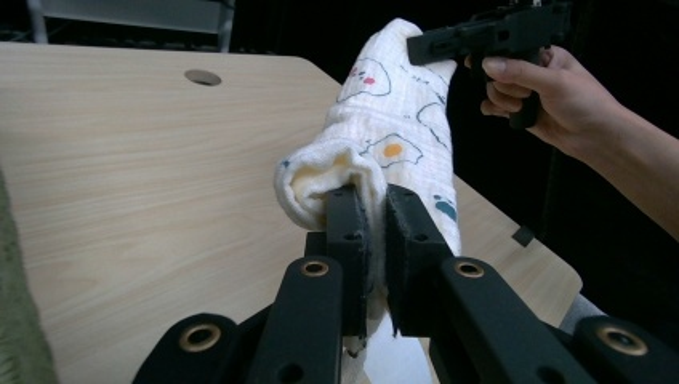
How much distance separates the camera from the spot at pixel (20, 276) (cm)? 21.4
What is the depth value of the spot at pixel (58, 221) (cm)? 25.3
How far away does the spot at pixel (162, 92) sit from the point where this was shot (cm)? 43.0
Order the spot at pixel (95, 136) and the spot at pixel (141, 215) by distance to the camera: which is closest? spot at pixel (141, 215)
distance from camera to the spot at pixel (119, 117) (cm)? 36.5
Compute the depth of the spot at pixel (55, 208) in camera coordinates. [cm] 26.1
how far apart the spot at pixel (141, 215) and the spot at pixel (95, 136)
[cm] 11.4
